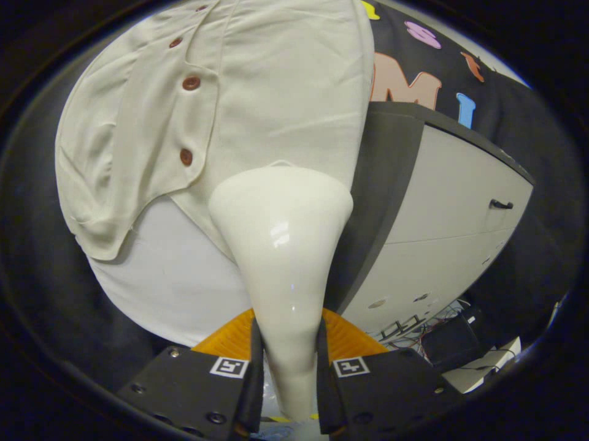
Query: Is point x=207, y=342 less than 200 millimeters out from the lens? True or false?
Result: True
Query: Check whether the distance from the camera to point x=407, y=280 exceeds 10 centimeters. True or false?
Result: True
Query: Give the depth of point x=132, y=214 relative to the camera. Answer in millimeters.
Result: 162
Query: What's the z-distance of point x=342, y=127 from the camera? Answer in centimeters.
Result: 14.5
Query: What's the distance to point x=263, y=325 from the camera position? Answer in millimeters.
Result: 109
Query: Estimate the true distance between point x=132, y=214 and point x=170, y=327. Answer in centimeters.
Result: 28.2
